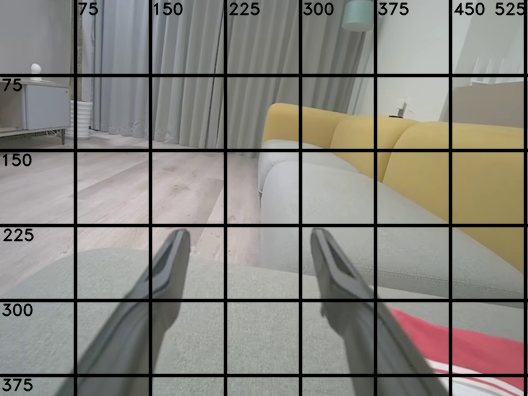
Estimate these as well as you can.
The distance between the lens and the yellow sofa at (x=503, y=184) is 2.9 feet.
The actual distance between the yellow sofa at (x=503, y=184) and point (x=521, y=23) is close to 4.5 feet.
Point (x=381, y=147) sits 5.6 feet from the camera.
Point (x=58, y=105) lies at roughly 7.7 feet from the camera.
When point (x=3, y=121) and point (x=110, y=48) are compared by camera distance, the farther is point (x=110, y=48).
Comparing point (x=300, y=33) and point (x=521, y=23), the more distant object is point (x=300, y=33).
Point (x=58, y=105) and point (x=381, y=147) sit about 7.9 feet from each other.
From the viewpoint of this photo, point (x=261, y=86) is 11.6 feet away.
